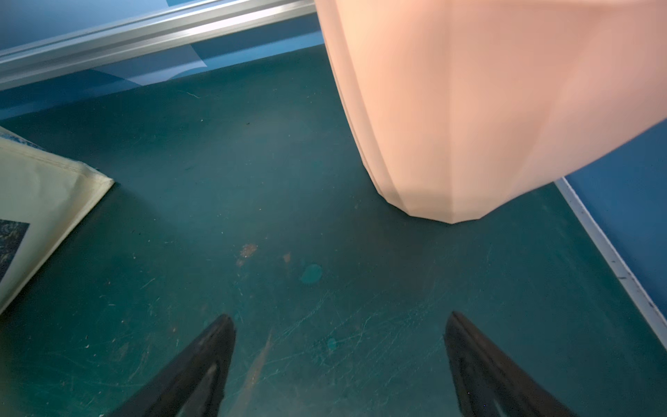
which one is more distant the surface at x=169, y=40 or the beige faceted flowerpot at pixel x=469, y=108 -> surface at x=169, y=40
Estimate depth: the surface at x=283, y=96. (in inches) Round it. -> 13
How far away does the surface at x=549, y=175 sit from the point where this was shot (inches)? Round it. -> 5
